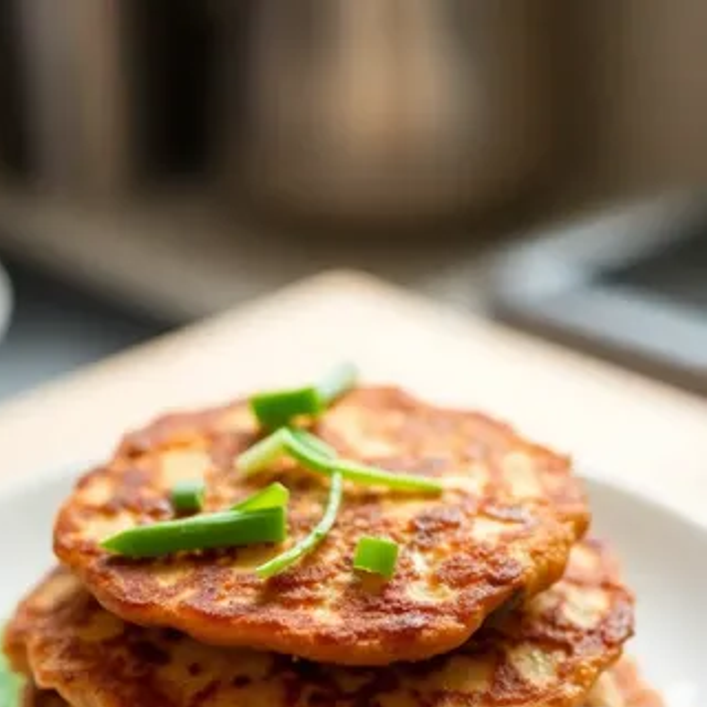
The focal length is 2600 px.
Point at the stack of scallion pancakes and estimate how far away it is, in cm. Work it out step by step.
Location: (330, 674)
Opposite edges: (18, 668), (635, 674)
Span in the image = √((635 - 18)² + (674 - 668)²) = 617 px
Physical span ≈ 10.5 cm
Depth = focal length · physical span / span in the image = 2600 · 10.5 / 617 = 44.2 cm
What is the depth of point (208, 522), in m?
0.450
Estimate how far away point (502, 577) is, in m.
0.440
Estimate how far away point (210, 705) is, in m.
0.436
